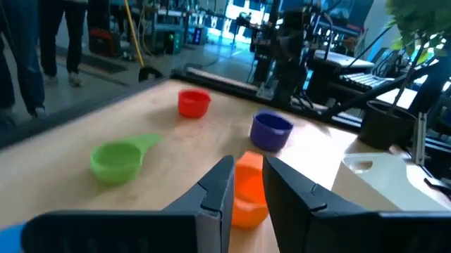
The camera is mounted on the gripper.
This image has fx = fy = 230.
Operator: Jaw opening for the dark blue cup at (265, 139) (centimeters)? Format: JSON
Robot: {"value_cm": 7.5}
Operator: Find the depth of the bowl at (194, 99). Give it in centimeters. Format: JSON
Robot: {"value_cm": 55.0}
Operator: For my lab report, what is the width of the bowl at (194, 99) (centimeters)? Format: JSON
Robot: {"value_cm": 6.9}
Operator: Which is further off, the orange cup at (249, 215) or the dark blue cup at (265, 139)? Format: JSON
Robot: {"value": "dark blue cup"}
Operator: how far is it the orange cup at (249, 215) to the dark blue cup at (265, 139)
Give it in centimeters. Format: JSON
Robot: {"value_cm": 21.3}
